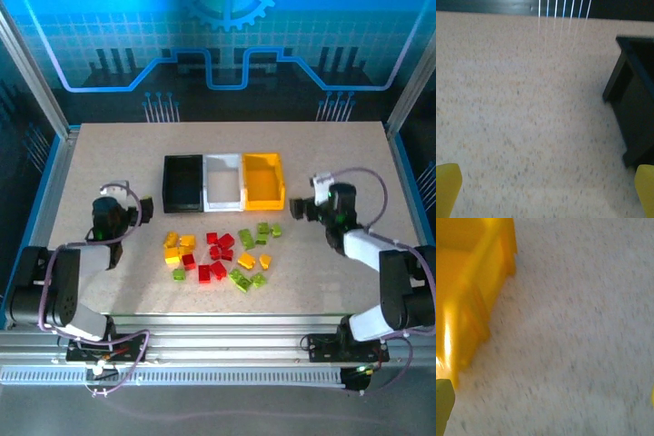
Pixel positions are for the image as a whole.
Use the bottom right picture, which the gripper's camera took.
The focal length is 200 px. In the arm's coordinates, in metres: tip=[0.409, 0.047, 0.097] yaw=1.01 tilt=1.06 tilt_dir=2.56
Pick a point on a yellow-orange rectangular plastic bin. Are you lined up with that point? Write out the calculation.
Yellow-orange rectangular plastic bin: at (441, 292)
Going straight down, the gripper lands at: (547, 416)
Gap right in the picture ≈ -0.120 m
Gap up in the picture ≈ 0.125 m
Picture right, in the arm's axes = (cos(yaw), sin(yaw)) = (cos(1.01), sin(1.01)) = (0.532, 0.847)
Picture up, in the arm's axes = (-sin(yaw), cos(yaw)) = (-0.847, 0.532)
Move = gap right · picture right + gap up · picture up = -0.120 · (0.532, 0.847) + 0.125 · (-0.847, 0.532) = (-0.170, -0.035) m
Goal = tip + move = (0.409, 0.047) + (-0.170, -0.035) = (0.239, 0.012) m
Length of the move = √((-0.170)² + (-0.035)²) = 0.174 m
Lined up (within 0.02 m)? 0.174 ≥ 0.02, so no
